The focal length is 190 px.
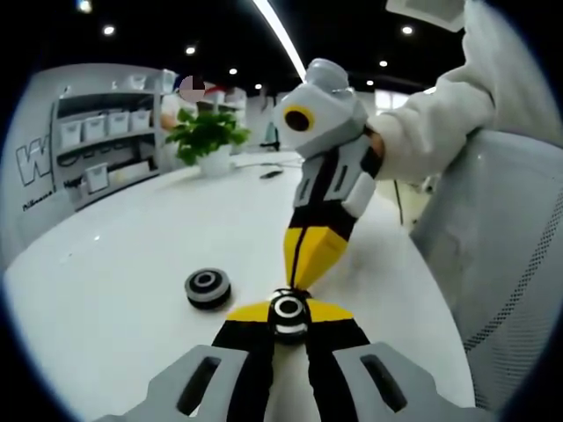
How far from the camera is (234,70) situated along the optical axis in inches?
120.72

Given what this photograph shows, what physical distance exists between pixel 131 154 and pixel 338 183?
2.787 m

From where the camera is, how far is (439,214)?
0.656 ft

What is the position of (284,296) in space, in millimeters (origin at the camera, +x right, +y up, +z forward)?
(-1, -55, 118)

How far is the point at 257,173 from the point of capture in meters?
0.713

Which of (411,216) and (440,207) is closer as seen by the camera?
(440,207)

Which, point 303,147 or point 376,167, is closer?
point 376,167

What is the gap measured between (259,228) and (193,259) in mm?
112

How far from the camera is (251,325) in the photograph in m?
0.079

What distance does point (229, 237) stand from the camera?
258 millimetres

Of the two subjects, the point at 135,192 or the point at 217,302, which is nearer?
the point at 217,302

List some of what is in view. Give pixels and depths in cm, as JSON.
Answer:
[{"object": "wheel", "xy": [288, 315], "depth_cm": 10.5}]

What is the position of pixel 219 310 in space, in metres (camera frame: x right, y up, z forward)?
(-0.058, -0.082, 0.139)

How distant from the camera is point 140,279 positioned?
6.43 inches

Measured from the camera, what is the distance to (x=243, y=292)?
162 mm

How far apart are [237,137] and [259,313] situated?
72.5 cm

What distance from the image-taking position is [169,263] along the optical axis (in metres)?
0.198

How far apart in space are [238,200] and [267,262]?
9.46 inches
